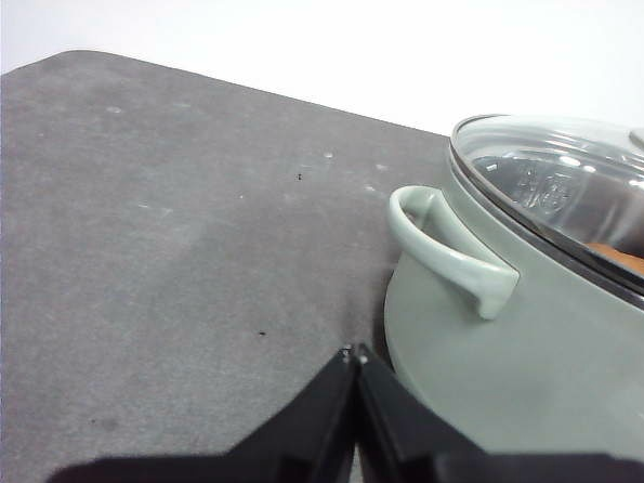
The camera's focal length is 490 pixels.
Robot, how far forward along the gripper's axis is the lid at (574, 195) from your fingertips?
205 mm

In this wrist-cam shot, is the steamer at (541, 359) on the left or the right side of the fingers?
Right

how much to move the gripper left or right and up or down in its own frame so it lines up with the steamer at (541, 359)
74 mm right, 32 mm down

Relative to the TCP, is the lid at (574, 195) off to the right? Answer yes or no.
Yes

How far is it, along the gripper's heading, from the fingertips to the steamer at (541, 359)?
53 mm

